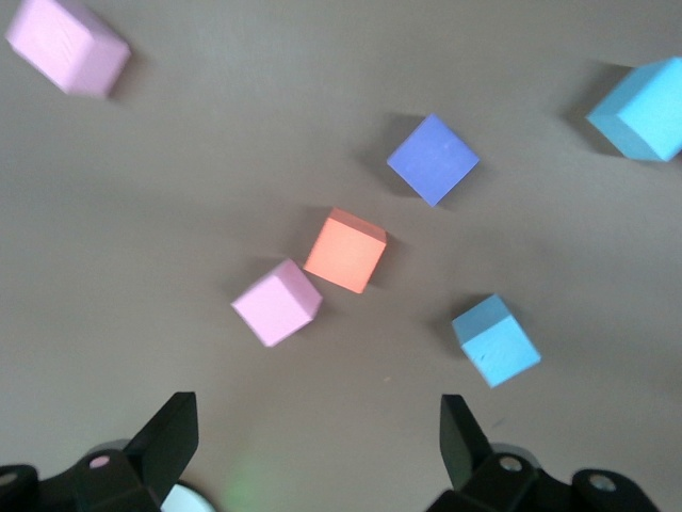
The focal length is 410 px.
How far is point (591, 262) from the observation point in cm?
45.0

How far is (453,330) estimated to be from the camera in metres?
0.489

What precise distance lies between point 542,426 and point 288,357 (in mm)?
330

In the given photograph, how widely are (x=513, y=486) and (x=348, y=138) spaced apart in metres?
0.388

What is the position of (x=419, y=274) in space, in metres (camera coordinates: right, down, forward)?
(0.086, 0.016, 0.473)

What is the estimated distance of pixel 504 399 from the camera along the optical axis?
1.666 feet

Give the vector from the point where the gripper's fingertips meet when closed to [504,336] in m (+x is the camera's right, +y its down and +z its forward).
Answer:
(0.173, 0.015, 0.253)

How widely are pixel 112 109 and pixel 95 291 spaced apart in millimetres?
225

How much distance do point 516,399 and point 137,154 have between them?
53.3cm

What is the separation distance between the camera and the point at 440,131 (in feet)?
1.216

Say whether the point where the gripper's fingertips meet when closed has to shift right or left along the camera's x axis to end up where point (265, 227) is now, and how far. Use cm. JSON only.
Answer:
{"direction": "left", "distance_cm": 7.9}

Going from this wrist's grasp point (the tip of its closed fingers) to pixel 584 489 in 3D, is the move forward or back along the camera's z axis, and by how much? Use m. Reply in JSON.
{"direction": "back", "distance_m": 0.070}

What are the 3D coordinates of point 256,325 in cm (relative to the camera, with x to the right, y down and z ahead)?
(-9.4, 6.9, 44.0)

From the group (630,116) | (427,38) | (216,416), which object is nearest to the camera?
(630,116)

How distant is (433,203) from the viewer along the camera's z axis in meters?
0.389

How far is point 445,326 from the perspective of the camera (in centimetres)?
48.8

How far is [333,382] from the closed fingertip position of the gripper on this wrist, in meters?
0.371

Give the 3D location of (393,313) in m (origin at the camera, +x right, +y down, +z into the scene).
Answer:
(0.058, 0.062, 0.489)

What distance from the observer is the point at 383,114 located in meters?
0.427

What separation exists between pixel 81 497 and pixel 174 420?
39mm

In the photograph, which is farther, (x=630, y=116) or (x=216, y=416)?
(x=216, y=416)

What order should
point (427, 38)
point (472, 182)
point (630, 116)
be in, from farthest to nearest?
point (472, 182) → point (427, 38) → point (630, 116)

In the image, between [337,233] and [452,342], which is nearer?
[337,233]

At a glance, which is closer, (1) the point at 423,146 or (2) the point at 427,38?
(1) the point at 423,146

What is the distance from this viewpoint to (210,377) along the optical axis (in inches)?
21.24

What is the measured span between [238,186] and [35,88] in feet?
0.808

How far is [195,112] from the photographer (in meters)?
0.443
